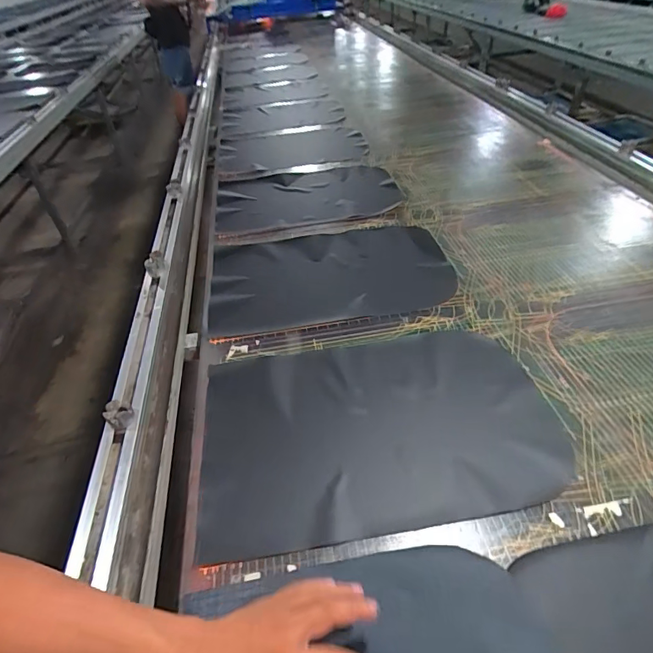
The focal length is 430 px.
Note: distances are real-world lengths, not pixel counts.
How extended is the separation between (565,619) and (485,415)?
268 mm

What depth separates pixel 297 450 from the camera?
2.012 ft

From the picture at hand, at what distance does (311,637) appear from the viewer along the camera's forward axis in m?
0.385

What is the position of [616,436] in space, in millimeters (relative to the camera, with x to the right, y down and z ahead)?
(407, 154, 603)

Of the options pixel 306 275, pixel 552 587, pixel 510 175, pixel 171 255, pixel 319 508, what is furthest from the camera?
pixel 510 175

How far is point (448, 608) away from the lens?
0.460 meters

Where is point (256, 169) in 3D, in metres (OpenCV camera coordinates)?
(-0.228, -0.517, 1.415)

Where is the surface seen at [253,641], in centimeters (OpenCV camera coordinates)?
(-6.3, 27.1, 37.0)

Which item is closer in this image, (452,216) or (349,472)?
(349,472)

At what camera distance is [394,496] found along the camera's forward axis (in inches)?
22.00

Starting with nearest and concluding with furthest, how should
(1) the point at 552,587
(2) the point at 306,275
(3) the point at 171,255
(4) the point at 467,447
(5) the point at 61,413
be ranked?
(1) the point at 552,587 → (4) the point at 467,447 → (2) the point at 306,275 → (3) the point at 171,255 → (5) the point at 61,413

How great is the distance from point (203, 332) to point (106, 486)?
0.318 meters

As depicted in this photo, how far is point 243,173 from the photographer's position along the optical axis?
1387 mm

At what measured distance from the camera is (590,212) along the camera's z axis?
3.609 feet

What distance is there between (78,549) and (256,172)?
115.2 centimetres

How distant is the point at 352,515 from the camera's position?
54.5cm

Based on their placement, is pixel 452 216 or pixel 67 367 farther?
pixel 67 367

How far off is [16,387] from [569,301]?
1906 mm

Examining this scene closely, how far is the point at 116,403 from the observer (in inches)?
25.30

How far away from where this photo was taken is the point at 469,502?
21.64 inches

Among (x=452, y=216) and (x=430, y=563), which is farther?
(x=452, y=216)

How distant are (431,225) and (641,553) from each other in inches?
31.59

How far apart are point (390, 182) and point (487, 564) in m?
1.079
